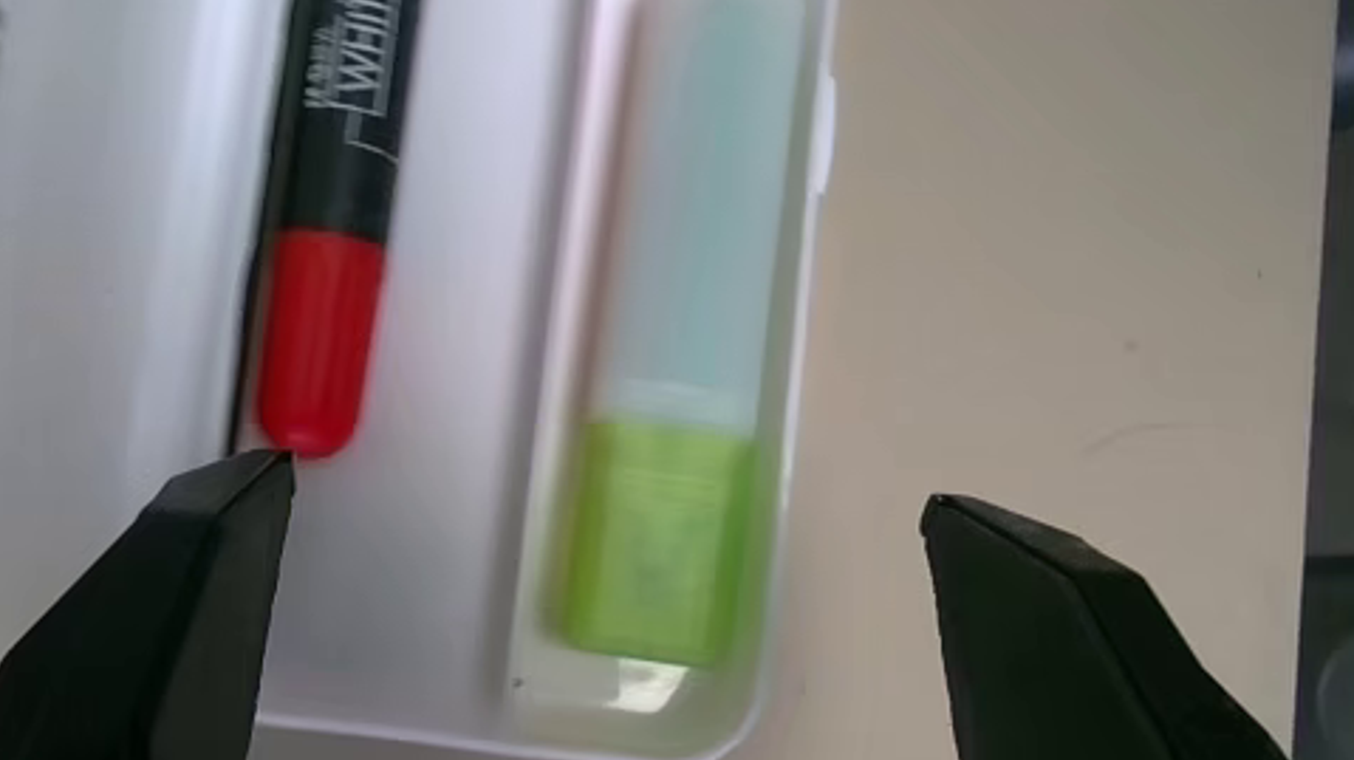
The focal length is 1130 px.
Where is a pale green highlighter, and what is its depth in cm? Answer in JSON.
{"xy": [662, 509], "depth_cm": 16.2}
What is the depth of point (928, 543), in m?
0.12
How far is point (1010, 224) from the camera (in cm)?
18.1
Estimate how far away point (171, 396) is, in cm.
16.0
